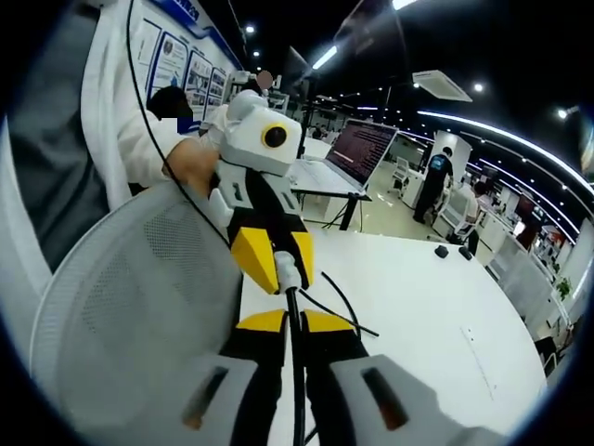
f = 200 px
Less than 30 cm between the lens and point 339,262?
no
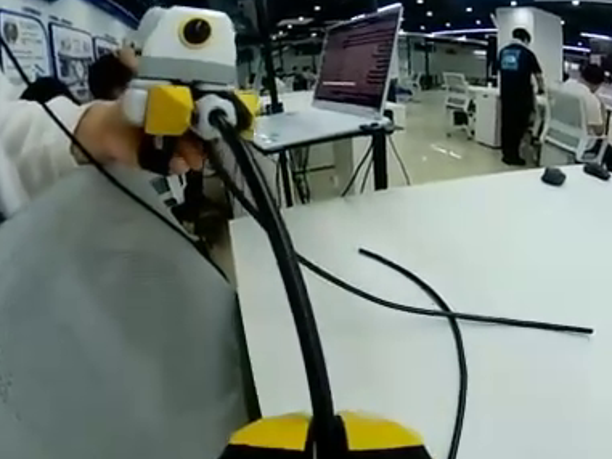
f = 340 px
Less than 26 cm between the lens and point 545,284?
no
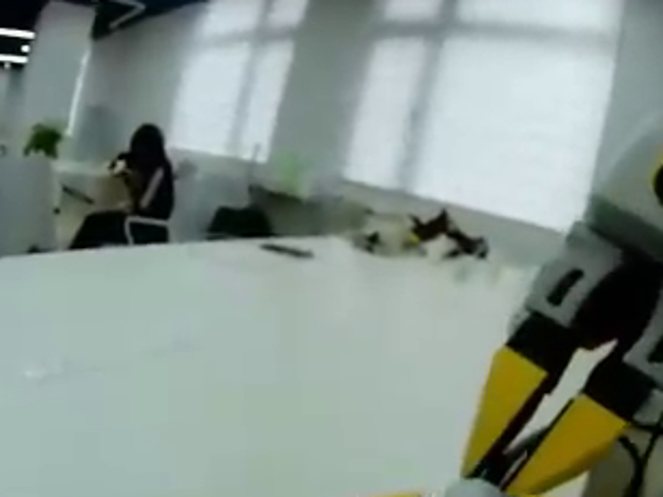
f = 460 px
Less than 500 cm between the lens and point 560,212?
yes
